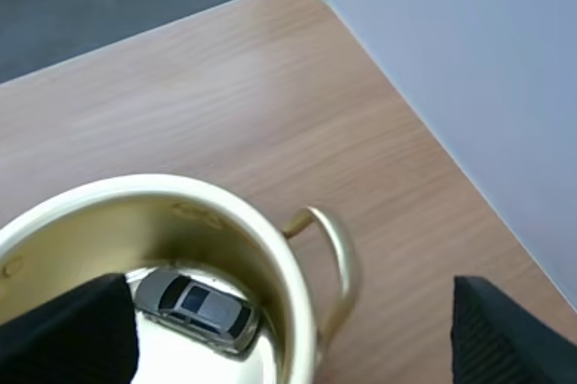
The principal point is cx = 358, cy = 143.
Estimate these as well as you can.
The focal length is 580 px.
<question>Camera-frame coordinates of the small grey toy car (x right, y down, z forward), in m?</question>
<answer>(-0.083, 0.087, 0.297)</answer>
